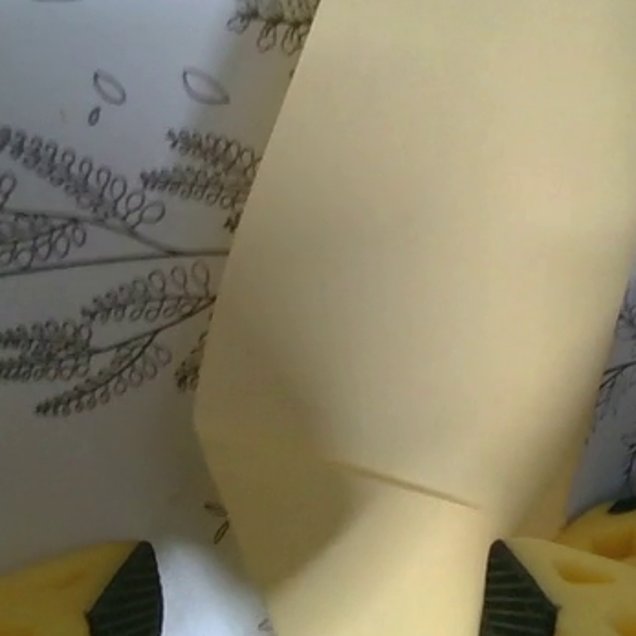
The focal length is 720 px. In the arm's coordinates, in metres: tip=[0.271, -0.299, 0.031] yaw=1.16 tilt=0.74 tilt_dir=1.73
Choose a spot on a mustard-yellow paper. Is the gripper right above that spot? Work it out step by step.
Mustard-yellow paper: pixel (442, 226)
Where the gripper would land: (263, 539)
Gap right in the picture: about 0.031 m
Gap up in the picture: about 0.046 m
Picture right, in the arm's axes = (cos(yaw), sin(yaw)) = (cos(1.16), sin(1.16)) = (0.399, 0.917)
Picture up, in the arm's axes = (-sin(yaw), cos(yaw)) = (-0.917, 0.399)
Move = gap right * picture right + gap up * picture up = 0.031 * (0.399, 0.917) + 0.046 * (-0.917, 0.399) = (-0.030, 0.047) m
Target = tip + move = (0.271, -0.299) + (-0.030, 0.047) = (0.241, -0.252) m
Distance to move = sqrt((-0.030)^2 + 0.047^2) = 0.056 m
Lined up (within 0.02 m)? 0.056 >= 0.02, so no
